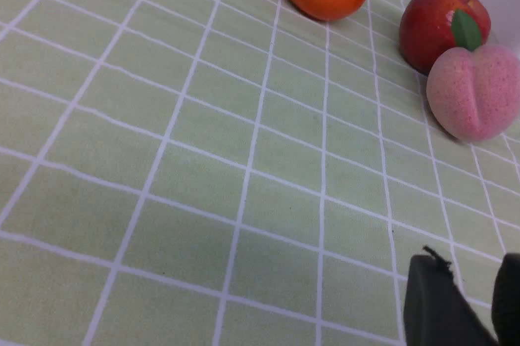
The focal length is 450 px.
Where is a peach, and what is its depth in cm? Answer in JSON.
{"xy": [477, 79], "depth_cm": 34.3}
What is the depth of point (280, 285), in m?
0.217
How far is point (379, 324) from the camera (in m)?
0.229
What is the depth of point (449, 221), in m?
0.309
